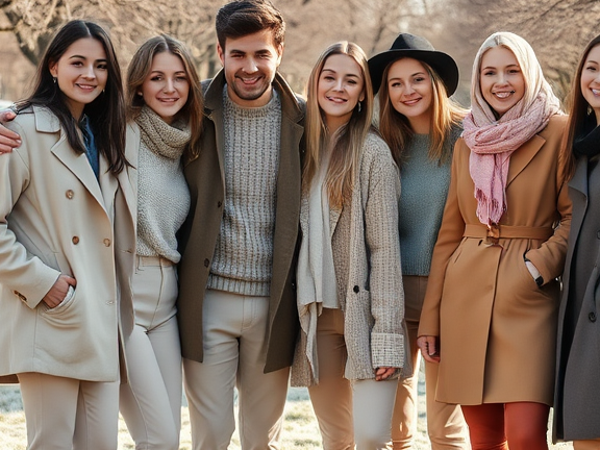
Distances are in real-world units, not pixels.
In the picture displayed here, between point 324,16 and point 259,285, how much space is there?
107ft

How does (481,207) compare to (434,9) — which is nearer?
(481,207)

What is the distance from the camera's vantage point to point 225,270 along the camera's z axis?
4236 mm

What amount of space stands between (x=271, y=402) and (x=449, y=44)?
3711cm

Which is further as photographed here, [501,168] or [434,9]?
[434,9]

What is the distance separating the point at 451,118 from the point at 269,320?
105 centimetres

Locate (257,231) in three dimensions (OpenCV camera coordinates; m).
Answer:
(-0.16, 0.03, 4.29)

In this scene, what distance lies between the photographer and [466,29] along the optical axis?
33.3 meters

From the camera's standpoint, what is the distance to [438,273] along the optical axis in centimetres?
422

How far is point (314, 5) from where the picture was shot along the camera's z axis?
35617mm

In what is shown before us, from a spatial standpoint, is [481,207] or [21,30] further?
[21,30]

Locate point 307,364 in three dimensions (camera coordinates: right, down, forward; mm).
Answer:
(29, 515, 4241)

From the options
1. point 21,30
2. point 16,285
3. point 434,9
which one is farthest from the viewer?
point 434,9

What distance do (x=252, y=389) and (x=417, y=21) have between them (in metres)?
40.3

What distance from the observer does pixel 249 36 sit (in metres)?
4.19

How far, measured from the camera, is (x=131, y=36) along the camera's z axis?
81.0 ft

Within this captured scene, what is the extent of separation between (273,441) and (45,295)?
1.12m

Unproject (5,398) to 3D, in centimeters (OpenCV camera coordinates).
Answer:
(-196, 115, 767)

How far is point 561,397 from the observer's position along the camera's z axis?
394 cm

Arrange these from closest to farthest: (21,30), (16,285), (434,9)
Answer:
(16,285), (21,30), (434,9)

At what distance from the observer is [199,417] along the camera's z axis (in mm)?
4294

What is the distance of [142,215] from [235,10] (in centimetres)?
81

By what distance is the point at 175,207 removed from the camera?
166 inches
